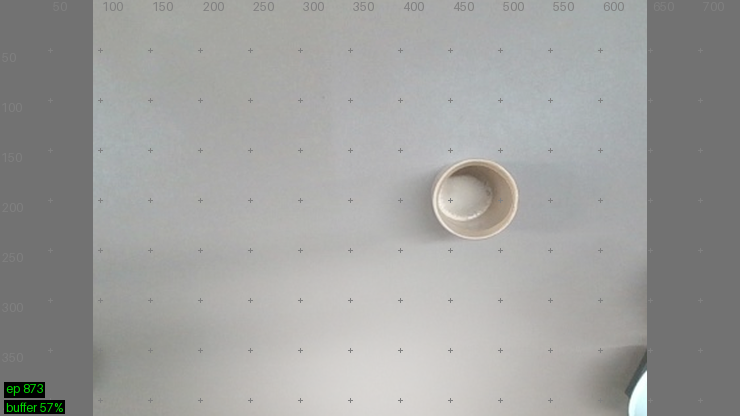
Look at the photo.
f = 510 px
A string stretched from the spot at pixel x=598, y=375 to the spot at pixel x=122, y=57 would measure 698 mm.
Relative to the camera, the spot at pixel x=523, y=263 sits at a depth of 607 mm.
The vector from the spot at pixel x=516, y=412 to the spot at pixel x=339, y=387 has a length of 230 mm.
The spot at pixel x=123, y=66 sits 637 mm from the camera.
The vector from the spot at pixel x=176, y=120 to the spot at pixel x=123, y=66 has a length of 86 mm.
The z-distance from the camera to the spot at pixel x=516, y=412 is 623 mm.
